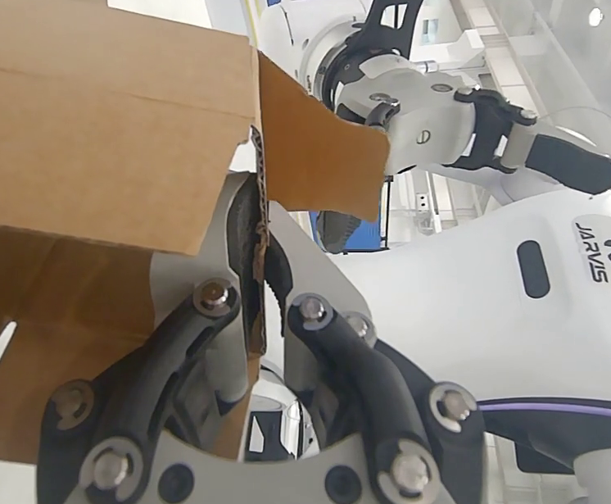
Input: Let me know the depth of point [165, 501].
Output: About 0.058 m
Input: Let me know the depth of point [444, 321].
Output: About 0.463 m
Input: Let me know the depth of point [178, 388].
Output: About 0.077 m
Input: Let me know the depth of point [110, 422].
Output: About 0.065 m
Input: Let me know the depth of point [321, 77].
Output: About 0.265 m
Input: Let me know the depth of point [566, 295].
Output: About 0.397 m
